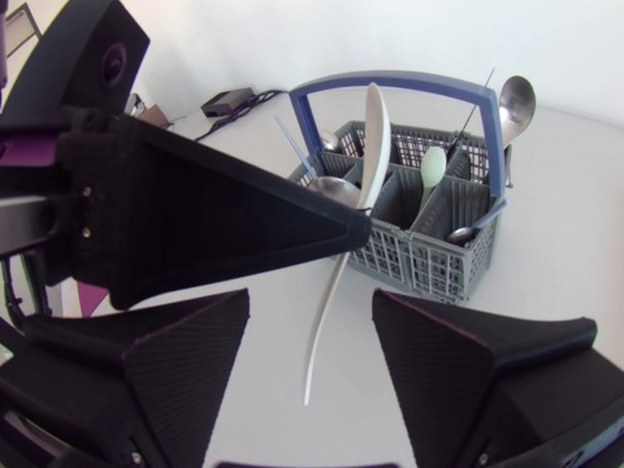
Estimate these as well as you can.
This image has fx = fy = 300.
**Given the basket located at column 430, row 246 and the surface at column 302, row 99, return the one closer to the camera.
(a) the basket located at column 430, row 246
(b) the surface at column 302, row 99**
a

**how far between the basket located at column 430, row 246 and the surface at column 302, row 99
(a) 129 mm
(b) 201 mm**
b

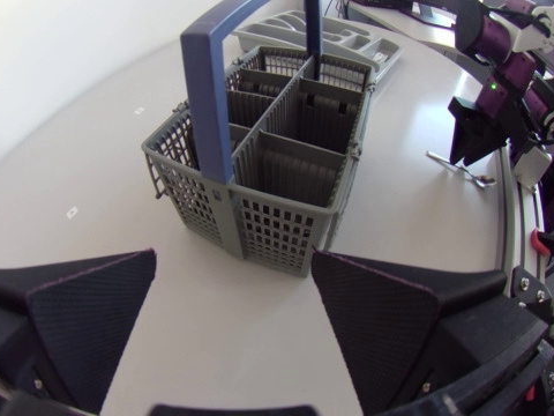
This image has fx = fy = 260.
**Given the surface at column 368, row 305 and the basket located at column 271, row 146, return the one closer to the camera.
(a) the basket located at column 271, row 146
(b) the surface at column 368, row 305**
b

**how far between the surface at column 368, row 305 and the basket located at column 271, row 146
(a) 168 mm
(b) 256 mm
(c) 111 mm
(d) 390 mm**
a

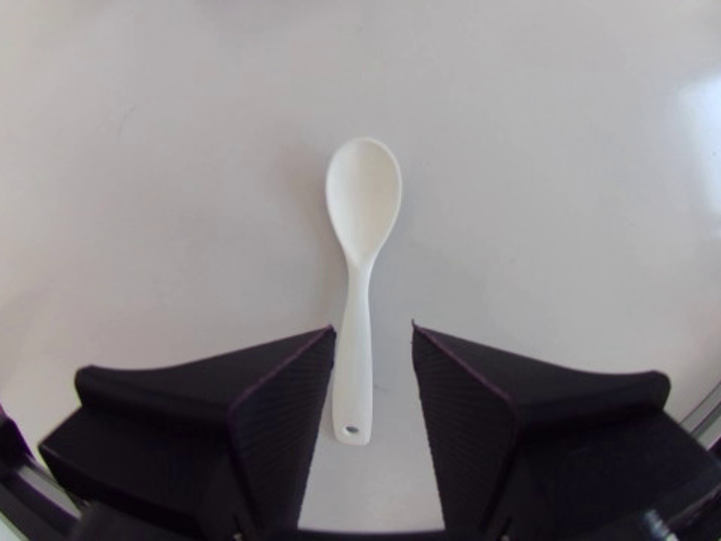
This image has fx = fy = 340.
**how far between the bench located at column 583, row 179 and the surface at column 388, row 278
(a) 60 mm
(b) 38 mm
(c) 95 mm**
c

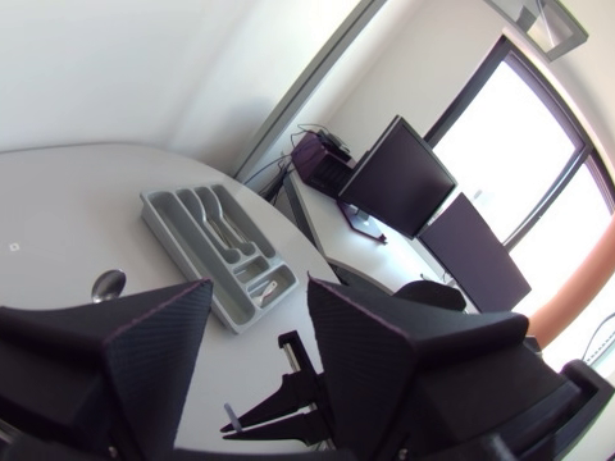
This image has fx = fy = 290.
**how far between the surface at column 473, row 290 and the surface at column 267, row 64
(a) 3490 mm
(b) 1730 mm**
b

